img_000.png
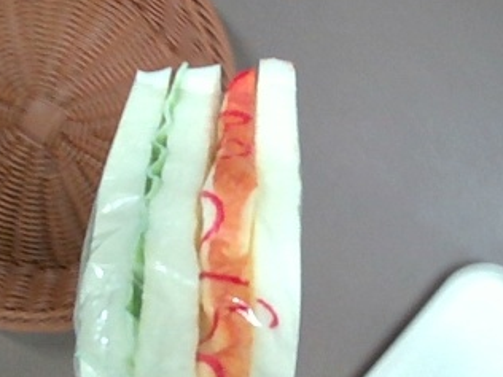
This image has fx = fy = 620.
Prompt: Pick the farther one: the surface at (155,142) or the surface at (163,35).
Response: the surface at (163,35)

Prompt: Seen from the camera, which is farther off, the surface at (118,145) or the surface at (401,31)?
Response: the surface at (401,31)

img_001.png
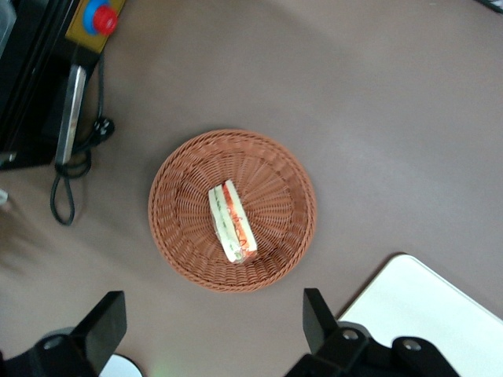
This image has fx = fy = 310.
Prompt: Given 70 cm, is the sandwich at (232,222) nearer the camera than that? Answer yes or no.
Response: yes

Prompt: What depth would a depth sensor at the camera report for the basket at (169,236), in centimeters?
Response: approximately 55.8 cm

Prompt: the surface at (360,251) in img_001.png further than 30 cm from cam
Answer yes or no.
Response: yes

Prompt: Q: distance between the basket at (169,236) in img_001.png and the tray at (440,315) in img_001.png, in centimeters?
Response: approximately 55.5 cm

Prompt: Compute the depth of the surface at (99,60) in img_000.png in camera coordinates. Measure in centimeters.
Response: approximately 45.4 cm

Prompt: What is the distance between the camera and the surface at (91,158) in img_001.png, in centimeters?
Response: approximately 57.7 cm

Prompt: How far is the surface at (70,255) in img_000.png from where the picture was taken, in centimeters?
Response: approximately 45.4 cm

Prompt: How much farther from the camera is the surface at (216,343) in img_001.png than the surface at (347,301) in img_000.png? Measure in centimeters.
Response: 18.5 cm

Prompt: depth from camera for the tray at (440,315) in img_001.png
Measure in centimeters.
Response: approximately 60.5 cm

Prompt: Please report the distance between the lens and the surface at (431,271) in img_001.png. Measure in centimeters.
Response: approximately 59.0 cm

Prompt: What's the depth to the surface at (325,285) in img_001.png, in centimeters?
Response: approximately 60.8 cm

